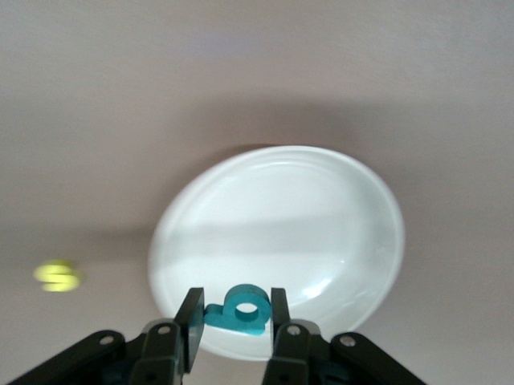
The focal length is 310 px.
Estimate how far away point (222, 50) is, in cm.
20.6
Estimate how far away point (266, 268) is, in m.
0.27
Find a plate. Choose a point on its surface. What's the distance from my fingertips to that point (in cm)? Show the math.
Where the fingertips would meet: at (238, 306), depth ≈ 16.4 cm
Plate: at (300, 220), depth ≈ 25.5 cm
Forward = object depth - fingertip depth = 25.5 - 16.4 = 9.1 cm
Right of the fingertips ≈ 4.5 cm
Down from the fingertips ≈ -3.8 cm
Distance = √(forward² + right² + down²) = √(9.1² + 4.5² + (-3.8)²) = 10.8 cm
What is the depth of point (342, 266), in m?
0.28
